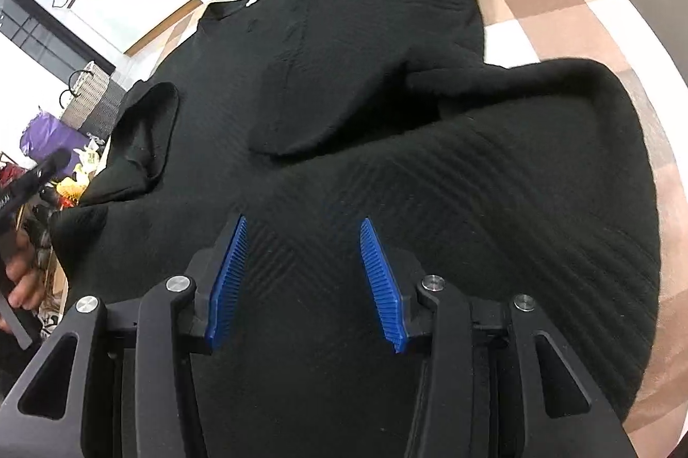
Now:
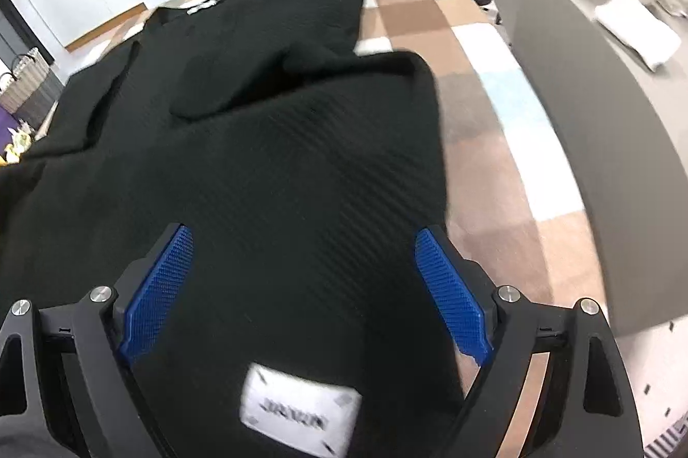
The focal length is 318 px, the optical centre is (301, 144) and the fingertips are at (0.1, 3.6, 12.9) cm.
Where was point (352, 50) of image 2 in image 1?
[484, 43]
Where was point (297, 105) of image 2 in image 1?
[440, 150]
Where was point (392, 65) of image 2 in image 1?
[571, 84]
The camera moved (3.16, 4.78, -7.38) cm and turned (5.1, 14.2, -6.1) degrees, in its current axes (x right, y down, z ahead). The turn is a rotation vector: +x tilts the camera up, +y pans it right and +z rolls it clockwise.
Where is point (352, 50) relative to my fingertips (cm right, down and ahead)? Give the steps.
Match in image 1: (484, 43)
Lens distortion: too large to triangulate
Depth by eye ≈ 27.5 cm
Right of the camera ≈ 4.5 cm
Down from the camera ≈ -8.5 cm
Offset = (right, down, depth) - fingertips = (4.5, -8.5, 27.5) - (0.1, 3.6, 12.9) = (4.4, -12.1, 14.6) cm
Between the fingers? no
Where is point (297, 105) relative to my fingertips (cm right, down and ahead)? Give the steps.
Match in image 1: (440, 150)
Lens distortion: small
Without the rotation = (440, 150) rotated by (-5.1, -14.2, 6.1) degrees = (352, 187)
Shift in y = 187 - 105 = 82 px
Pixels from centre = 187 - 144 = 43 px
Depth = (focal length · move down - pixels from centre · move ahead) / shift = (318 · 4.78 - 43 · (-7.38)) / 82 = (1520.04 - (-317.34)) / 82 = 1837.38 / 82 = 22.4 cm
Right of the camera = (x - centre x) · depth / focal length = (297 - 301) · 22.4 / 318 = -0.3 cm
Down from the camera = (y - centre y) · depth / focal length = (105 - 144) · 22.4 / 318 = -2.7 cm
Offset = (right, down, depth) - fingertips = (-0.3, -2.7, 22.4) - (0.1, 3.6, 12.9) = (-0.4, -6.3, 9.5) cm
Between the fingers? no
